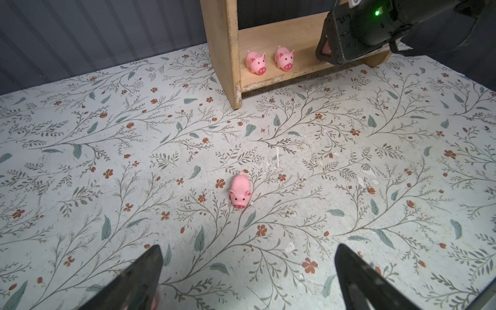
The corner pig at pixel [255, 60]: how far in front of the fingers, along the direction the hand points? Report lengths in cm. around 29.8 cm
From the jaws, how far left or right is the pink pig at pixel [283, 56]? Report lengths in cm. 7.1 cm to the right
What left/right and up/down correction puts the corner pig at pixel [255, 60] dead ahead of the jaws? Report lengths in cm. 1.8 cm to the right / 8.8 cm up
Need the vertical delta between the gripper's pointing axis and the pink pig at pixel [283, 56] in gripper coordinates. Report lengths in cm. 9.5 cm up
